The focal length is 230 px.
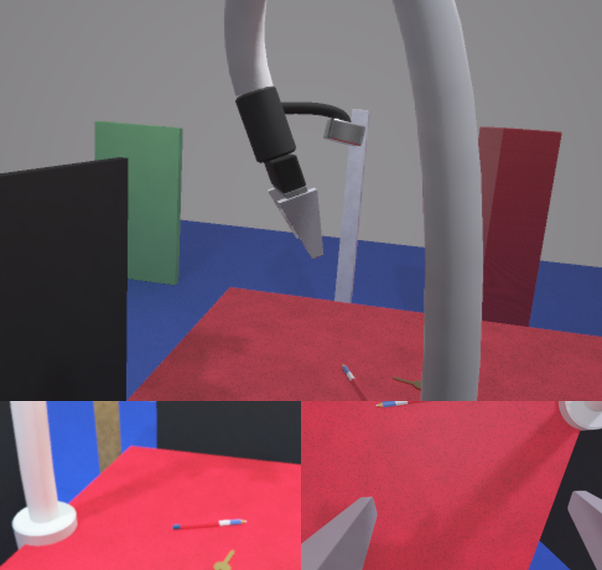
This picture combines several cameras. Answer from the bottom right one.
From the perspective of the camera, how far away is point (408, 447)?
32.0 centimetres

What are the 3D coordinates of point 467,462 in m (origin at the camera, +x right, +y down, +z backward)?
(0.023, -0.033, -0.330)

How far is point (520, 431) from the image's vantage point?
0.327m

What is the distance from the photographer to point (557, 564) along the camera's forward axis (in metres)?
1.445

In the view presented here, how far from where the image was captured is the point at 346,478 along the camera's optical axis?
322 millimetres

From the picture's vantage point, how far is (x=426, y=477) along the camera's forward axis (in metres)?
0.330

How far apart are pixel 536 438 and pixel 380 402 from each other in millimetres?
226

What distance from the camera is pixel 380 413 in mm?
309

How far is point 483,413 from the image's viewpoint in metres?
0.319

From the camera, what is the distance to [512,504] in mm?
347

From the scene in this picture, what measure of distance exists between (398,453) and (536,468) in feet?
0.663

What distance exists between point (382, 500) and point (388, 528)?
0.142 ft

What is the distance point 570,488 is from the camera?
2.485 ft

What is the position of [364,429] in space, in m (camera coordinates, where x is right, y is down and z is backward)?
(-0.119, -0.076, -0.312)

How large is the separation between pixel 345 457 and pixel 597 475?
0.659m

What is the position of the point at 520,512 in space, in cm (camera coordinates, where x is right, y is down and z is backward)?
(10.6, 4.2, -35.0)

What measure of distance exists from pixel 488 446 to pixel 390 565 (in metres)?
0.231
